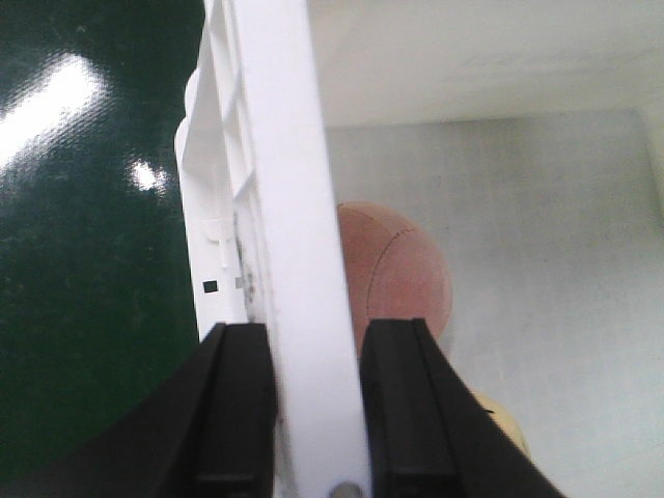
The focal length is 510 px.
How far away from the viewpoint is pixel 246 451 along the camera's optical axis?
78mm

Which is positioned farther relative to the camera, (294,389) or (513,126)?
(513,126)

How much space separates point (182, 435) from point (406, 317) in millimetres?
208

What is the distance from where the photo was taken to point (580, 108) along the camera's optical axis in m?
0.414

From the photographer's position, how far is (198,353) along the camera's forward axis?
0.099 metres

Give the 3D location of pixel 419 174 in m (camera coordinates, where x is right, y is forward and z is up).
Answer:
(0.069, 0.358, 0.036)

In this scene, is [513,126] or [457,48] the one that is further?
[513,126]

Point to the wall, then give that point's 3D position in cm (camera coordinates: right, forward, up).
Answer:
(83,260), at (-15.5, 33.8, -2.3)

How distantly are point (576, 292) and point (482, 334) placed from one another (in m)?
0.075

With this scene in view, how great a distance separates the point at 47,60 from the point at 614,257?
434 mm

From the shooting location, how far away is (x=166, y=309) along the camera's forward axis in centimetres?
33.8

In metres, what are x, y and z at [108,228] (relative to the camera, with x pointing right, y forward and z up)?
(-0.142, 0.345, -0.002)

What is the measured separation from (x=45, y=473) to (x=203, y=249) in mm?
261

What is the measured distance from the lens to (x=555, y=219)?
0.381m

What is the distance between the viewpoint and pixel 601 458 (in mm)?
373

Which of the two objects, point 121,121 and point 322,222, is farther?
point 121,121

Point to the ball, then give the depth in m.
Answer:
(398, 269), 0.273 m

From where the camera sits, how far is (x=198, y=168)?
1.071 ft

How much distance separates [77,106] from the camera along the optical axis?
14.06 inches
